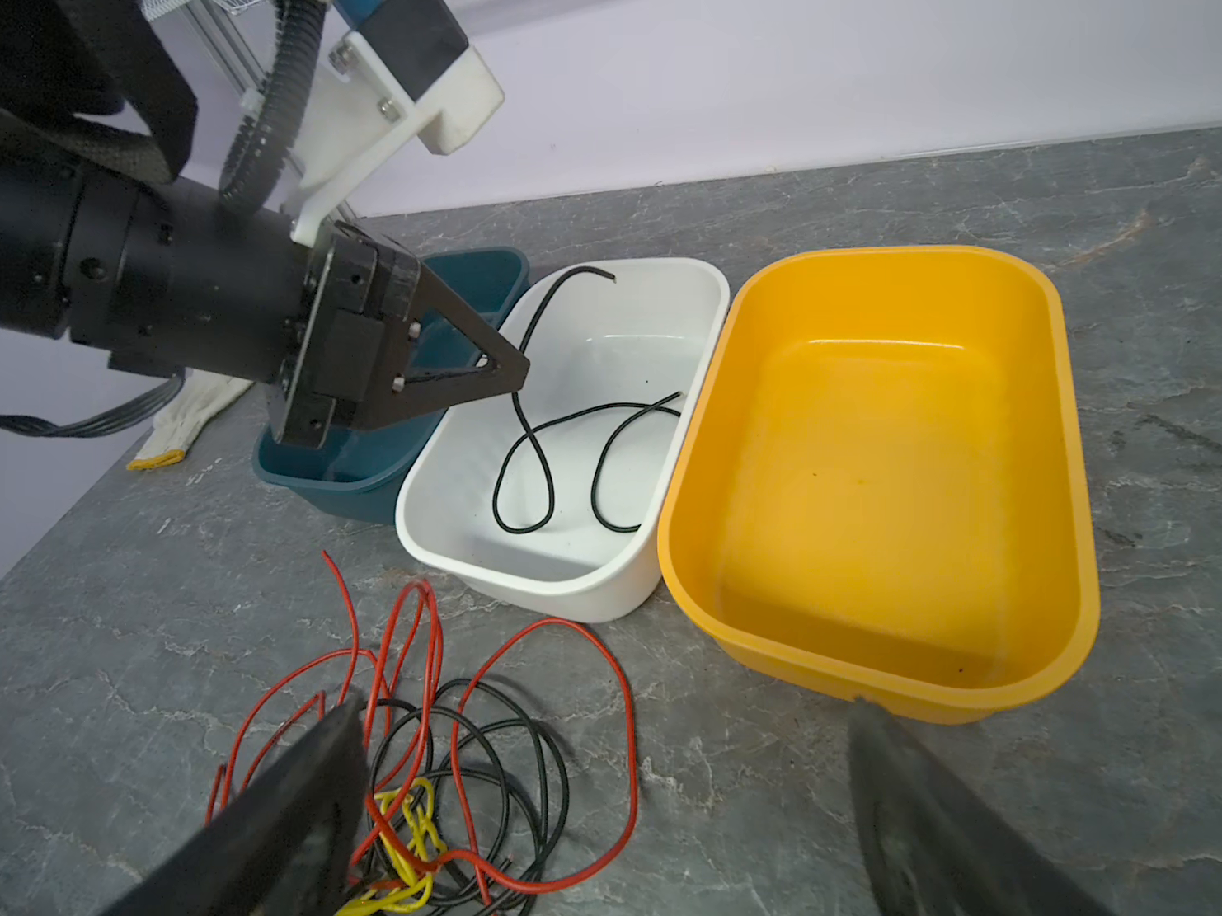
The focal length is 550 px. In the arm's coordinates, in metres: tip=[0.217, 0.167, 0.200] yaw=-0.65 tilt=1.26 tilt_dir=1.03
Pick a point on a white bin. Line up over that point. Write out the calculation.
White bin: at (626, 339)
Going straight down, the gripper lands at: (747, 884)
Error right in the image: about -0.033 m
Error up in the image: about 0.326 m
Image right, in the arm's axes = (cos(yaw), sin(yaw)) = (cos(-0.65), sin(-0.65)) = (0.796, -0.605)
Image up, in the arm's axes = (-sin(yaw), cos(yaw)) = (0.605, 0.796)
Move = error right * image right + error up * image up = -0.033 * (0.796, -0.605) + 0.326 * (0.605, 0.796) = (0.171, 0.279) m
Target = tip + move = (0.217, 0.167) + (0.171, 0.279) = (0.388, 0.446) m
Length of the move = sqrt(0.171^2 + 0.279^2) = 0.327 m
Lined up to begin with (within 0.02 m)? 0.327 >= 0.02, so no
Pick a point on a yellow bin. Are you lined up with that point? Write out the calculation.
Yellow bin: at (873, 537)
Going straight down, the gripper lands at: (747, 884)
Error right in the image: about 0.091 m
Error up in the image: about 0.131 m
Image right, in the arm's axes = (cos(yaw), sin(yaw)) = (cos(-0.65), sin(-0.65)) = (0.796, -0.605)
Image up, in the arm's axes = (-sin(yaw), cos(yaw)) = (0.605, 0.796)
Move = error right * image right + error up * image up = 0.091 * (0.796, -0.605) + 0.131 * (0.605, 0.796) = (0.152, 0.049) m
Target = tip + move = (0.217, 0.167) + (0.152, 0.049) = (0.369, 0.216) m
Length of the move = sqrt(0.152^2 + 0.049^2) = 0.160 m
Lined up (within 0.02 m)? 0.160 >= 0.02, so no
